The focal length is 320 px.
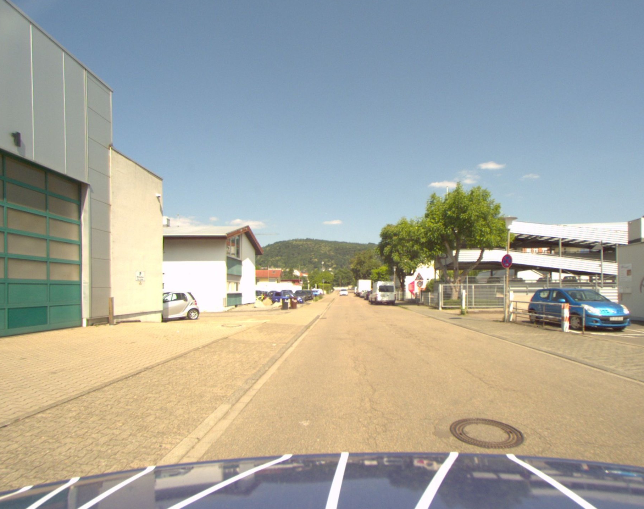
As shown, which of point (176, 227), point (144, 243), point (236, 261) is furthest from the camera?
point (176, 227)

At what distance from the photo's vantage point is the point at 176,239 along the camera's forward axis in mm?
23179

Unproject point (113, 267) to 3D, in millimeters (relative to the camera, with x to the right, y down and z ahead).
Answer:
(-7574, 562, 12503)

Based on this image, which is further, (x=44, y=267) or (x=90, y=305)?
(x=90, y=305)

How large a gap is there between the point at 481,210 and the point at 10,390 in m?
25.3

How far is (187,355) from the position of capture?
7.82 m

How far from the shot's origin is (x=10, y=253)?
920 centimetres

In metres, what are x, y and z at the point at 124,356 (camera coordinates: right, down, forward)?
(-4.54, 2.39, 7.64)

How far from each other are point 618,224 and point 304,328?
38.3m

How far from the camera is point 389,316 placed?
754 inches

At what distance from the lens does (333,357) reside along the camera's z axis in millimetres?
7865

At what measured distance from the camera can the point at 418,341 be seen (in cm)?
997

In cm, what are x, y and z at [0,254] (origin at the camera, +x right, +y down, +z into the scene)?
(-807, 6, 888)

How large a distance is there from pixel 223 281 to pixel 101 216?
12009 millimetres

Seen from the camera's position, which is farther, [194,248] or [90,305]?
[194,248]

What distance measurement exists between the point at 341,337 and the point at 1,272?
9386 millimetres

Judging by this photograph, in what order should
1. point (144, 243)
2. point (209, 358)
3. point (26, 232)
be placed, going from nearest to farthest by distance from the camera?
point (209, 358), point (26, 232), point (144, 243)

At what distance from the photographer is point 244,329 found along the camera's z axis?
12828mm

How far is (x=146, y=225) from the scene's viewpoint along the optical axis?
14.7 meters

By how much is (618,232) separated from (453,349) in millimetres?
32617

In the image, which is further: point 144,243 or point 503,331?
point 144,243

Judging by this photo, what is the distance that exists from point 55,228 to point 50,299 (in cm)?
215

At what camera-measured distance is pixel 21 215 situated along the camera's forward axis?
31.4 feet
